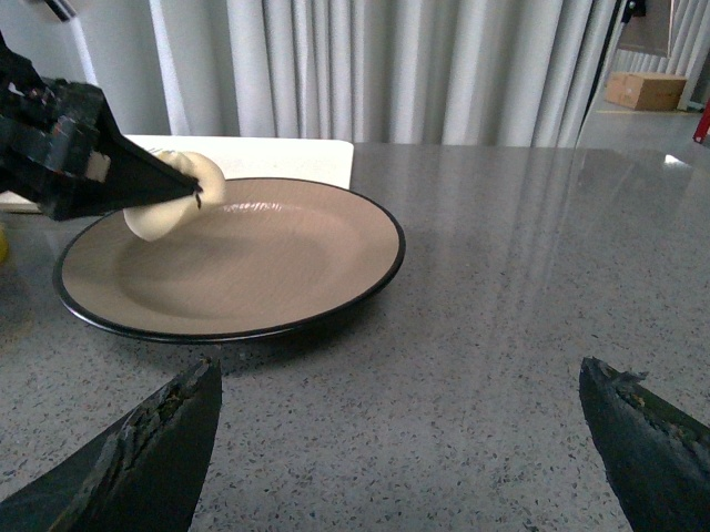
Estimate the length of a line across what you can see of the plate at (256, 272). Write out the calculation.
Real size ~ 21.1 cm
Opposite edges: (55, 286), (404, 236)
Apparent size = sqrt((404 - 55)**2 + (286 - 236)**2) = 353 px
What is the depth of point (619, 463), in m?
0.086
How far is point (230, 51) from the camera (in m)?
0.667
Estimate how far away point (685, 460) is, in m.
0.072
